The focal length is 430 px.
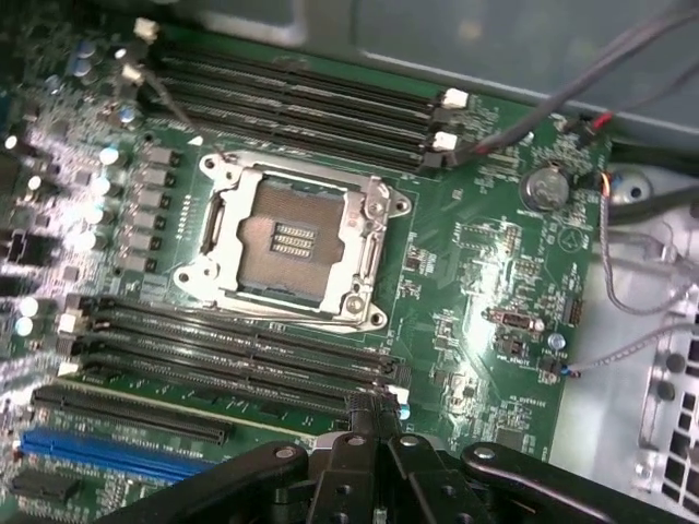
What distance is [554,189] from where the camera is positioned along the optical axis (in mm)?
204

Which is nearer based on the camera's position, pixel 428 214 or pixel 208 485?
pixel 208 485

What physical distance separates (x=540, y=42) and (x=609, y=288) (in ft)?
0.360

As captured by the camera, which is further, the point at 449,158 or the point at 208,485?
the point at 449,158

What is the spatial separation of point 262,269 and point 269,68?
0.320 ft

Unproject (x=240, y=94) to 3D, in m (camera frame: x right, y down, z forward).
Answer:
(-0.052, -0.083, 0.207)

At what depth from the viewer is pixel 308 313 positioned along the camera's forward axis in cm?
20.4

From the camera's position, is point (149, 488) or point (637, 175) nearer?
point (149, 488)

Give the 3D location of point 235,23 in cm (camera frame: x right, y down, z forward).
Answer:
(-5.5, -11.8, 20.6)

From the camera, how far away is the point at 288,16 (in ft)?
0.630

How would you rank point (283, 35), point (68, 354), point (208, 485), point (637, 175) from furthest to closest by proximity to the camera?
point (637, 175)
point (283, 35)
point (68, 354)
point (208, 485)

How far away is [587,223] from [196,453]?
220 millimetres

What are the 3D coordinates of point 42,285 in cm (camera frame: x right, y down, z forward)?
(-14.7, 0.9, 20.5)

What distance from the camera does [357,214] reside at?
20.3 cm

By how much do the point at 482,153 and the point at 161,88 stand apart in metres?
0.149

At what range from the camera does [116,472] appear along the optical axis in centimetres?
20.3

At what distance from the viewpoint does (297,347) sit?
0.202 metres

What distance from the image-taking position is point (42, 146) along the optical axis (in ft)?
0.677

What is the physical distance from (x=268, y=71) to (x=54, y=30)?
0.353ft

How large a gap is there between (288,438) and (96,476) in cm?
9.4

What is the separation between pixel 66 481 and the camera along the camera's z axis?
0.198 metres

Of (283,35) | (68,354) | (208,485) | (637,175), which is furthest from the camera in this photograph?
(637,175)

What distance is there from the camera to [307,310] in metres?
0.204
